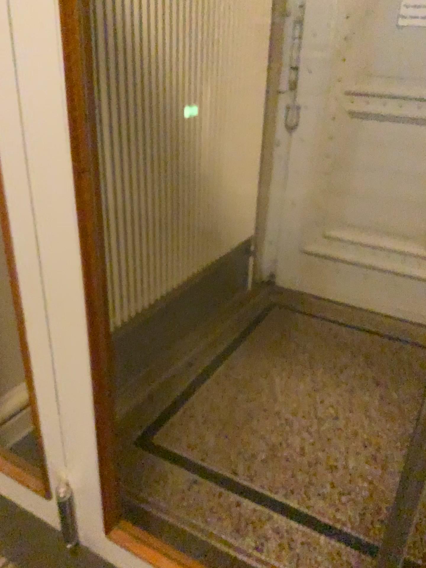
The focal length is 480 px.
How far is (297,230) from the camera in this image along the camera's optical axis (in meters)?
3.09

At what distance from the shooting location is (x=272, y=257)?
3197mm

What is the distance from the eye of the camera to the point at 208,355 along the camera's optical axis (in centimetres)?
251

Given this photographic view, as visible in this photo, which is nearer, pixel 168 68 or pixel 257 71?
pixel 168 68

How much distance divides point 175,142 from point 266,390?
3.93 feet

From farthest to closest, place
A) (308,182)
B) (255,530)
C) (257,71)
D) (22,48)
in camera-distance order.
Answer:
(308,182) → (257,71) → (255,530) → (22,48)

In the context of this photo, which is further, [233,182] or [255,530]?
[233,182]

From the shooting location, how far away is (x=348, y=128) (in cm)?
275

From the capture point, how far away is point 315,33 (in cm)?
264

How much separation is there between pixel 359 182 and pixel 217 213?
916 millimetres

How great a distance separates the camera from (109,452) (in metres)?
1.02

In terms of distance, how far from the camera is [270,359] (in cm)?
250

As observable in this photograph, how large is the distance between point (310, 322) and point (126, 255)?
4.66 feet

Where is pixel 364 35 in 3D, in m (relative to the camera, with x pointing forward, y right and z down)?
(2.55, 0.81, -1.29)

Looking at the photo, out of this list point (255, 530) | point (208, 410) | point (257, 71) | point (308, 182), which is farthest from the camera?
point (308, 182)

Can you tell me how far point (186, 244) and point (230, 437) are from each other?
35.5 inches

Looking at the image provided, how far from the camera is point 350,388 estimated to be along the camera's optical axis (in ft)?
7.54

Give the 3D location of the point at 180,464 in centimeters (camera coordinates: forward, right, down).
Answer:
(183, -12, 71)

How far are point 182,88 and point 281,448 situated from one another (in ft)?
4.94

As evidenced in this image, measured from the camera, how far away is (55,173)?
763 mm

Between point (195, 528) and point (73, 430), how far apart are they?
0.79 m

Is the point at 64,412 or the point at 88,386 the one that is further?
the point at 64,412

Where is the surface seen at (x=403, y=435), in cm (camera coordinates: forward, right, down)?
(204, 81, 67)
